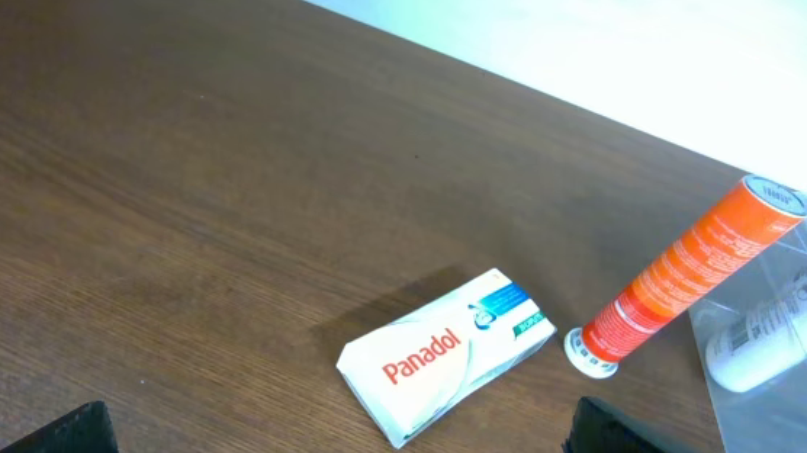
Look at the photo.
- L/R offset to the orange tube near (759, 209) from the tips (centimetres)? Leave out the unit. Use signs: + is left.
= -17.5
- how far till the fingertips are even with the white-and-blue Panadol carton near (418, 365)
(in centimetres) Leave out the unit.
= 11.4
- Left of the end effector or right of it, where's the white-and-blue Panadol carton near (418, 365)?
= right
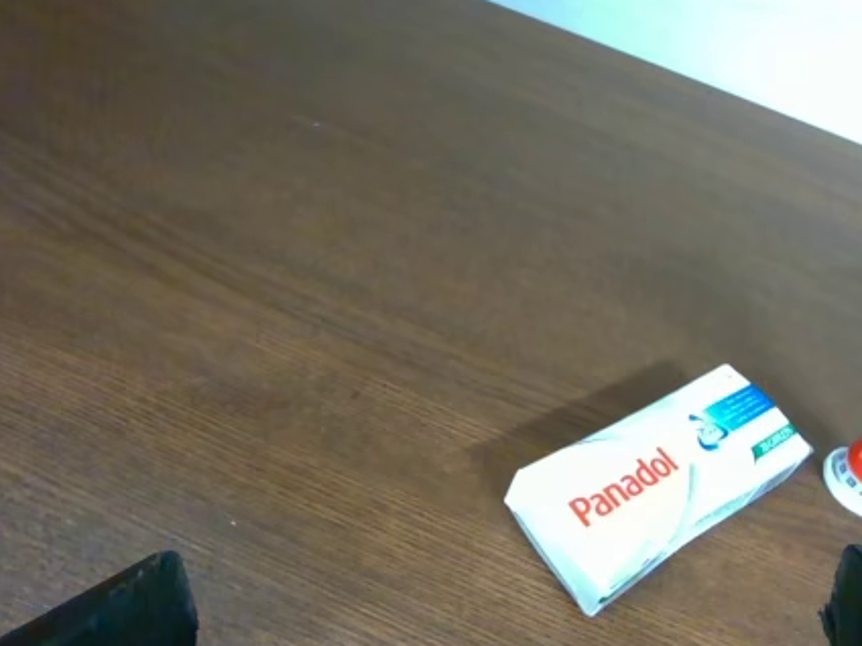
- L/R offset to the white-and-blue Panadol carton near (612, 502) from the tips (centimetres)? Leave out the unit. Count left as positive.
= -3.4
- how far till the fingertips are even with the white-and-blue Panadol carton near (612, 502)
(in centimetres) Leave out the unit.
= 11.3
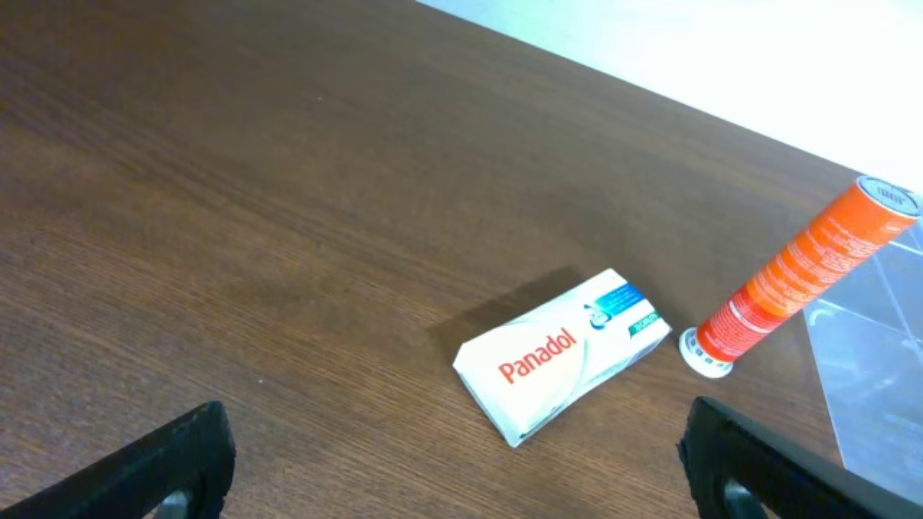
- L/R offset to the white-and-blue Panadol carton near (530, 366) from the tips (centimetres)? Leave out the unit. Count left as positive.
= -3.4
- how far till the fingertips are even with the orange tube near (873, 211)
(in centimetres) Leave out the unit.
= 11.6
